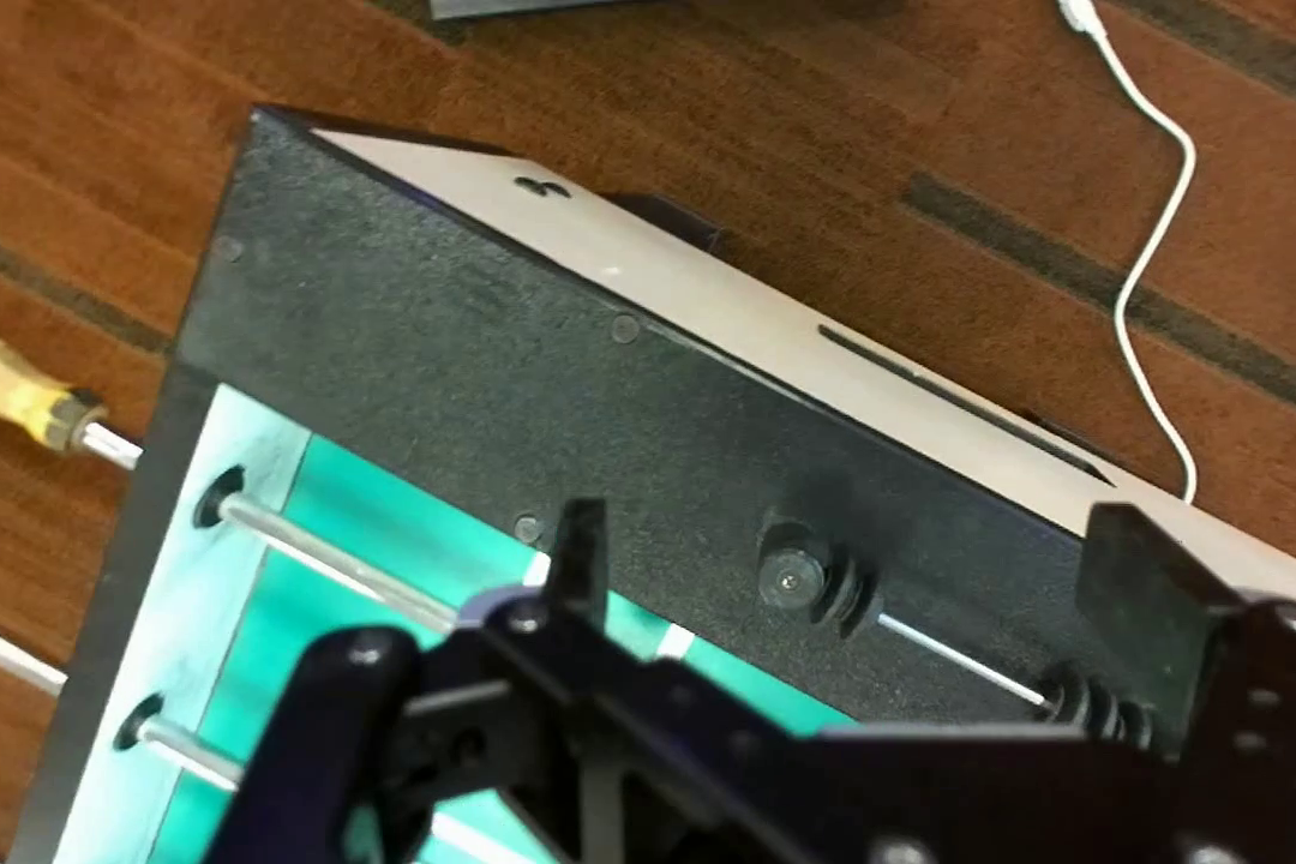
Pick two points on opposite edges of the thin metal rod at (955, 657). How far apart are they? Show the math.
Physical span ≈ 7.6 cm
Edges: (877, 617), (1052, 707)
Apparent span = √((1052 - 877)² + (707 - 617)²) = 197 px
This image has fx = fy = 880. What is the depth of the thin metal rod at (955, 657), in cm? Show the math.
Depth = focal length · physical span / apparent span = 880 · 7.6 / 197 = 33.9 cm
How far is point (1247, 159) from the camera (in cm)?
111.8
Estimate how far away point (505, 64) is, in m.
1.200
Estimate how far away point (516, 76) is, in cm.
120.1
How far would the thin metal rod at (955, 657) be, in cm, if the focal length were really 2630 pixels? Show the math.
Depth = focal length · physical span / apparent span = 2630 · 7.6 / 197 = 101.5 cm
